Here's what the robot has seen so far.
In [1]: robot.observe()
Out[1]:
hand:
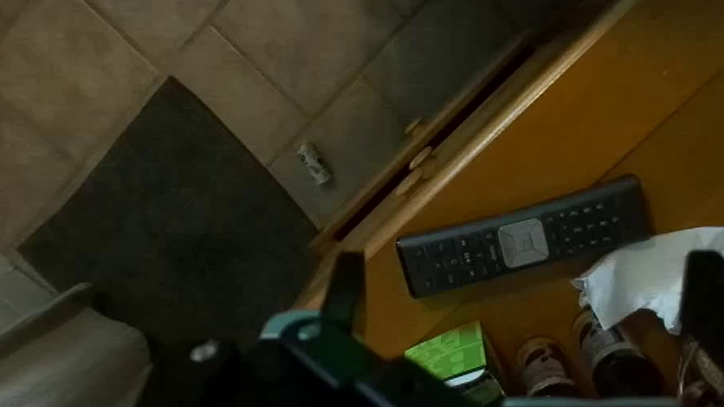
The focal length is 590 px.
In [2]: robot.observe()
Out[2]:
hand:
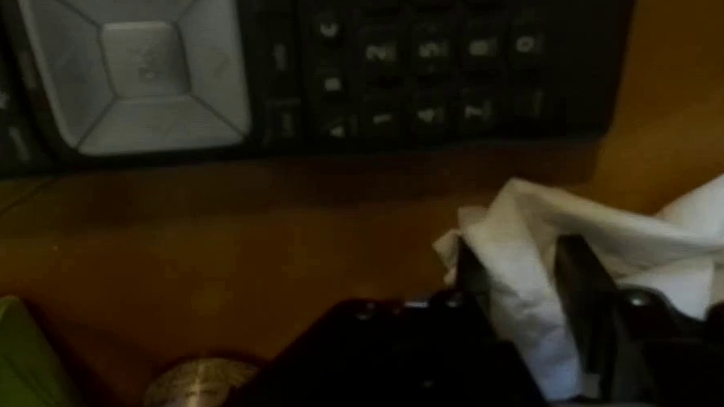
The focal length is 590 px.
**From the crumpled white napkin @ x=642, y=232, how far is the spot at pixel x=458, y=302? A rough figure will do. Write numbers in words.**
sixty-five millimetres

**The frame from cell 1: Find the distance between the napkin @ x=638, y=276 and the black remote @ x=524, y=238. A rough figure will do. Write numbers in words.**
ninety-seven millimetres

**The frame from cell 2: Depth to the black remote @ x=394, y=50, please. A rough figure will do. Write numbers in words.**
one hundred fifteen millimetres

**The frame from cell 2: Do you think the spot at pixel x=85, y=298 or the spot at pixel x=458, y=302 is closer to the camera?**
the spot at pixel x=458, y=302

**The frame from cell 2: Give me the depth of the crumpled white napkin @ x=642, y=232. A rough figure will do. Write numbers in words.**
one hundred fifty-seven millimetres

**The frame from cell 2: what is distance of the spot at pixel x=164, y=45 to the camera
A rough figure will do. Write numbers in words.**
one hundred twelve millimetres

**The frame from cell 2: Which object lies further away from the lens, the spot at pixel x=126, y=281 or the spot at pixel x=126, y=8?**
the spot at pixel x=126, y=281

